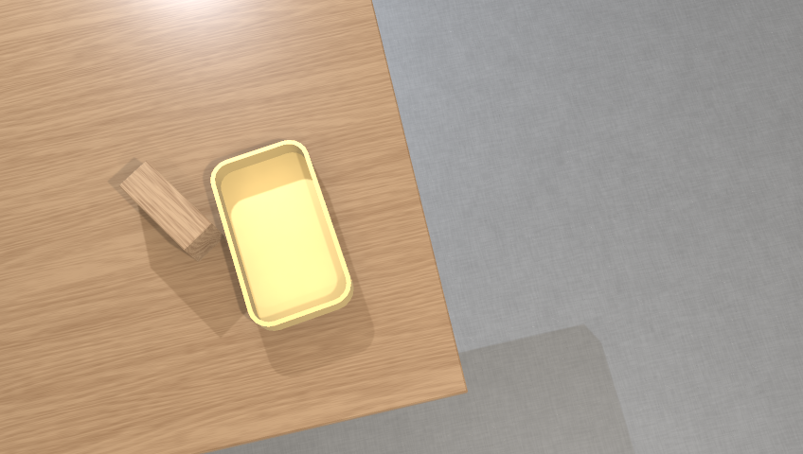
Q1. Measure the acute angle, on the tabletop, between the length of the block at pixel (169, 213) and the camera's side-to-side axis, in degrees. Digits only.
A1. 43

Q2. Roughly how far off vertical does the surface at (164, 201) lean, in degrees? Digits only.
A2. 90

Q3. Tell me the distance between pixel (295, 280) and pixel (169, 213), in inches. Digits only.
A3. 7

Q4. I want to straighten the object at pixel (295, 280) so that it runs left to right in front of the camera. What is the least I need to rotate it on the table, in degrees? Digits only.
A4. 71

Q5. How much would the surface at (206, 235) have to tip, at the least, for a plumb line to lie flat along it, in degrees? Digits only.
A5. 1

